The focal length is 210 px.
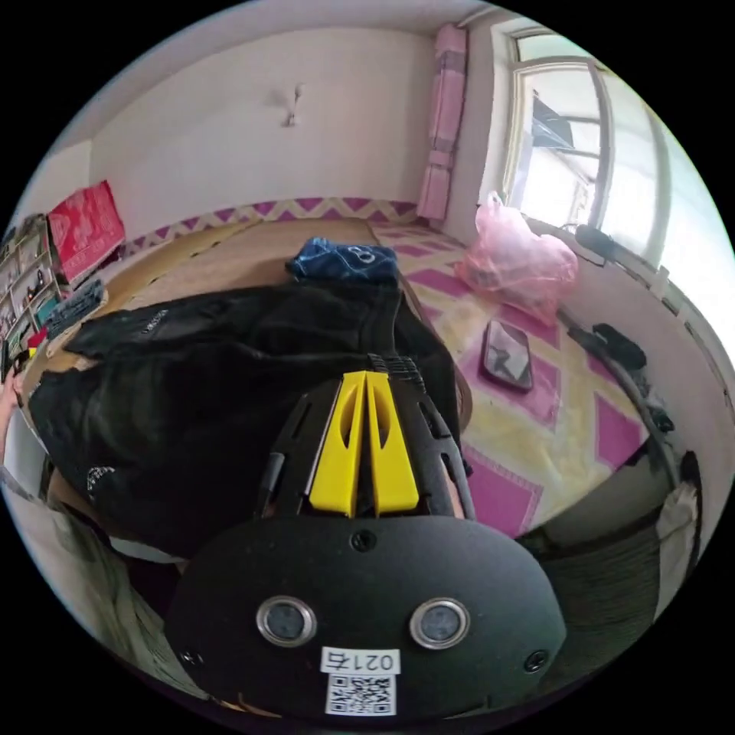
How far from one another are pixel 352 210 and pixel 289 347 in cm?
340.8

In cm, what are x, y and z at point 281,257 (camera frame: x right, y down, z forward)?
(-55.3, -72.7, 118.6)

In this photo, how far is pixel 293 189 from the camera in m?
2.457

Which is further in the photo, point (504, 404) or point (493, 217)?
point (493, 217)

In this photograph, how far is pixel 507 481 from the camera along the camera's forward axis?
36.6 centimetres

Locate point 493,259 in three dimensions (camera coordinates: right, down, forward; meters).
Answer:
(0.656, -0.603, 0.952)

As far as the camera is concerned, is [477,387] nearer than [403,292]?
Yes

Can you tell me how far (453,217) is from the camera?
2.338 meters

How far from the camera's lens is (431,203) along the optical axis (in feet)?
7.991

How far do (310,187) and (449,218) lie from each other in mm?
2101

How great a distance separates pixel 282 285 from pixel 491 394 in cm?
80.6

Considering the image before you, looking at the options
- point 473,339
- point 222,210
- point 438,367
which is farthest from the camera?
point 222,210

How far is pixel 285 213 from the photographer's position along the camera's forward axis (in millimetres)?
2689

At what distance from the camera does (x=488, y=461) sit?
39.9cm

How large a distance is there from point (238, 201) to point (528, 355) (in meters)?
4.079

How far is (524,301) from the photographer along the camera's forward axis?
884 mm

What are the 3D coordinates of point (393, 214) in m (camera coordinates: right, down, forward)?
(0.378, -2.560, 2.950)

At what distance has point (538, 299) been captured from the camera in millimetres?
836

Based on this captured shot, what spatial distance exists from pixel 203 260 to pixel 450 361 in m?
1.812

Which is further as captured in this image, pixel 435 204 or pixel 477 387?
pixel 435 204

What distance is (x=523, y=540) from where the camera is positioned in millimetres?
278

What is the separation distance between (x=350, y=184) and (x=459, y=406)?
3.620 metres

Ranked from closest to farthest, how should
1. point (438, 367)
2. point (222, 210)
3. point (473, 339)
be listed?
point (438, 367)
point (473, 339)
point (222, 210)
